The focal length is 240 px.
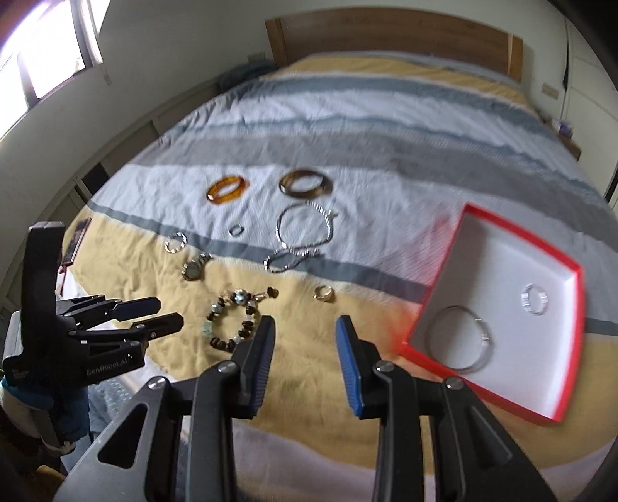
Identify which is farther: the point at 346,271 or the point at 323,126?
the point at 323,126

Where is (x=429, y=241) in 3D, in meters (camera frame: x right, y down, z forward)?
(0.151, -0.022, 0.263)

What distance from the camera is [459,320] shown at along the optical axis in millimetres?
202

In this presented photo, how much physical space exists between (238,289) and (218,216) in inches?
5.78

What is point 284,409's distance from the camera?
0.590 feet

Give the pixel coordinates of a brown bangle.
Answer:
[304, 183]

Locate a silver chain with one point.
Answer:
(304, 235)

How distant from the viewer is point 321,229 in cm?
29.6

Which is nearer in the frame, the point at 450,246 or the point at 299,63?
the point at 450,246

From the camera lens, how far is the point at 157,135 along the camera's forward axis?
47.50 inches

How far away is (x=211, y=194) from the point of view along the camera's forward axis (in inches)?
15.64

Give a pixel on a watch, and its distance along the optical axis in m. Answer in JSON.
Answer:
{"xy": [194, 266], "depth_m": 0.301}

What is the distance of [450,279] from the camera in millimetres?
229

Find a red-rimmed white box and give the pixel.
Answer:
(571, 347)

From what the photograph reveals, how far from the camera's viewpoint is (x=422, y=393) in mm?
68

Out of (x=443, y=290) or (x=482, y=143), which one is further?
(x=482, y=143)

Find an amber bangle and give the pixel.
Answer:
(228, 189)

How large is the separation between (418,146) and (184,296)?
47.7 cm

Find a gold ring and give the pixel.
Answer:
(324,294)

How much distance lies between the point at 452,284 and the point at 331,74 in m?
1.234

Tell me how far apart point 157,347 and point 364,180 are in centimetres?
37.3

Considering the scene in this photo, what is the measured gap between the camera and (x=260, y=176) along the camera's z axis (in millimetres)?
402

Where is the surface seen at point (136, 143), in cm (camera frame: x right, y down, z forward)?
(-107.7, -74.2, 108.4)
